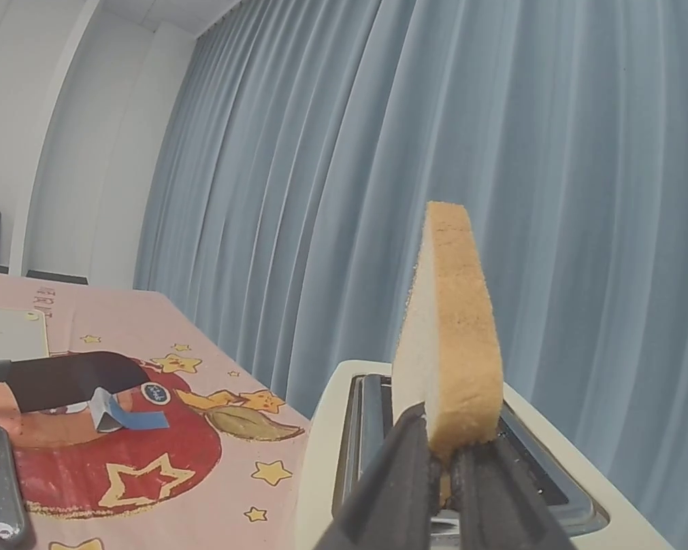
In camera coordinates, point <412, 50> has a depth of 99.8 cm.
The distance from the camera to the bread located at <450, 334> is 7.4 cm.
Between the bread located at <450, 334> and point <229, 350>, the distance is 176.7 cm.
